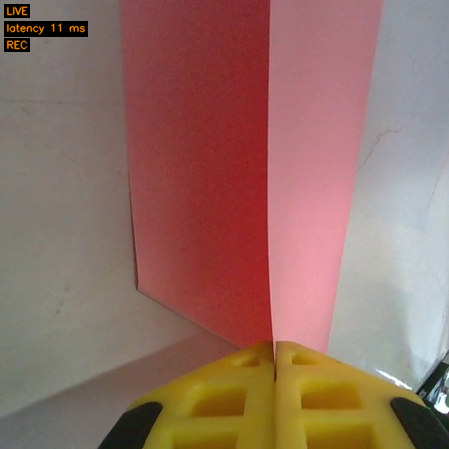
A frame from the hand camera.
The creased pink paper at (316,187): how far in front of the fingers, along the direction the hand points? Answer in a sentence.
The forward offset of the creased pink paper at (316,187) from the gripper's fingertips along the tool axis is 5.9 cm.
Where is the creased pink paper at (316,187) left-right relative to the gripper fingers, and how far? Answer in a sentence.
Taken left-right from the claw, the creased pink paper at (316,187) is located 1.5 cm to the right.
